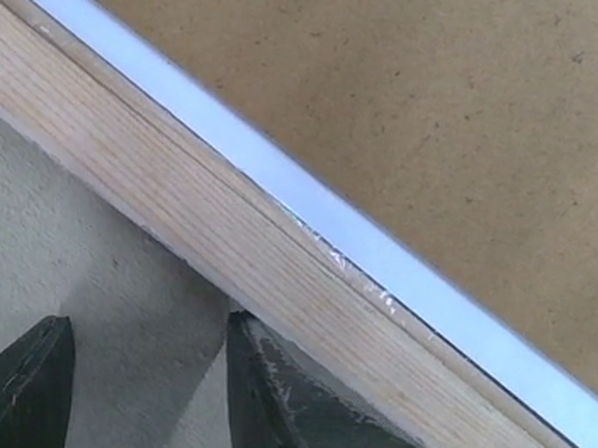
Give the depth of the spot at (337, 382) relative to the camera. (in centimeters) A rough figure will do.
The camera is 15 centimeters from the spot at (337, 382).
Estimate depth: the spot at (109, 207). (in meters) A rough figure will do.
0.14 meters, roughly.
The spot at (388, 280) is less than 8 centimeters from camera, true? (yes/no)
No
